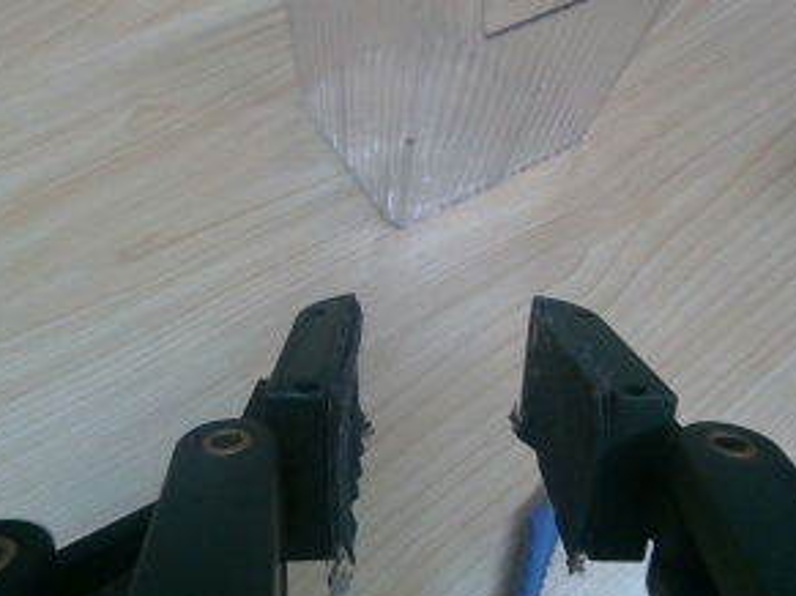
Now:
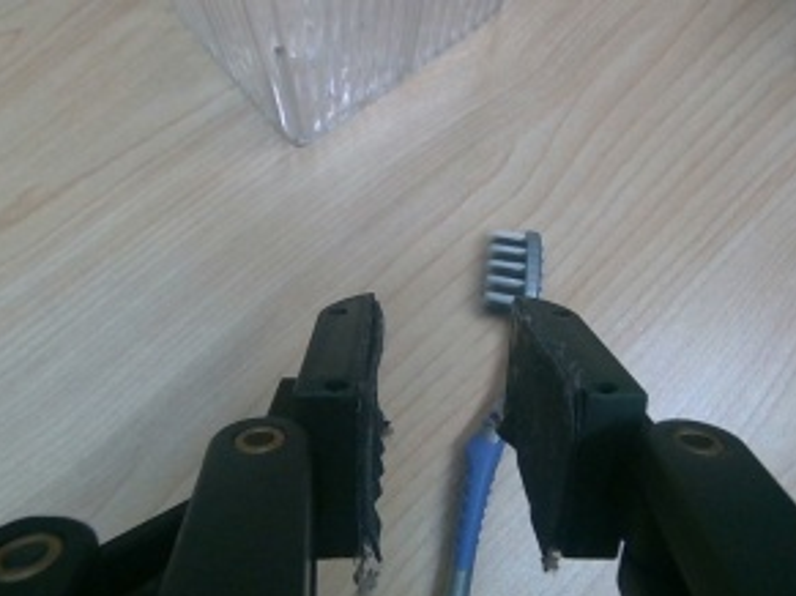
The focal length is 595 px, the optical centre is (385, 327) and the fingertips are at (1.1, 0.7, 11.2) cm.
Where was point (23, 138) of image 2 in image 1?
[159, 190]
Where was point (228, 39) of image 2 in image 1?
[358, 130]
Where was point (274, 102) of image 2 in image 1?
[387, 185]
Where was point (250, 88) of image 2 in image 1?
[363, 174]
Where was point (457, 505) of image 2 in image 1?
[516, 571]
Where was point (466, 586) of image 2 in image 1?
out of view
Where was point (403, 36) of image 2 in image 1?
[497, 151]
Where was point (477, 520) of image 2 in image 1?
[536, 590]
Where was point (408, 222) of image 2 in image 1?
[488, 306]
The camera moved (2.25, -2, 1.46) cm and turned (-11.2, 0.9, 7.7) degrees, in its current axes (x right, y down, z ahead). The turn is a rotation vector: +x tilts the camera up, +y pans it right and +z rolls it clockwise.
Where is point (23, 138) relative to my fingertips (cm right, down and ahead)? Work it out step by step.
Same point in image 1: (159, 190)
Lens distortion: small
Corrected for the turn = (159, 190) rotated by (11.2, -0.9, -7.7) degrees = (108, 95)
Parallax in x = 108 - 23 = 85 px
Pixels from centre = 108 - 385 = -277 px
Depth = (focal length * move right - pixels from centre * move ahead) / parallax = (595 * 2.25 - (-277) * 1.46) / 85 = (1338.75 - (-404.42)) / 85 = 1743.17 / 85 = 20.5 cm
Right of the camera ~ -12.6 cm
Down from the camera ~ -6.6 cm
From the fingertips = (right, down, depth) - fingertips = (-12.6, -6.6, 20.5) - (1.1, 0.7, 11.2) = (-13.7, -7.3, 9.3) cm
Between the fingers? no
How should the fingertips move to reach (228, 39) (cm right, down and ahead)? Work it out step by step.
Same point in image 1: (358, 130)
Lens distortion: small
Corrected for the turn = (358, 130) rotated by (11.2, -0.9, -7.7) degrees = (309, -3)
Parallax in x = 309 - 228 = 81 px
Pixels from centre = 309 - 385 = -76 px
Depth = (focal length * move right - pixels from centre * move ahead) / parallax = (595 * 2.25 - (-76) * 1.46) / 81 = (1338.75 - (-110.96)) / 81 = 1449.71 / 81 = 17.9 cm
Right of the camera = (x - centre x) * depth / focal length = (228 - 385) * 17.9 / 595 = -4.7 cm
Down from the camera = (y - centre y) * depth / focal length = (39 - 327) * 17.9 / 595 = -8.7 cm
From the fingertips = (right, down, depth) - fingertips = (-4.7, -8.7, 17.9) - (1.1, 0.7, 11.2) = (-5.8, -9.4, 6.7) cm
Between the fingers? no
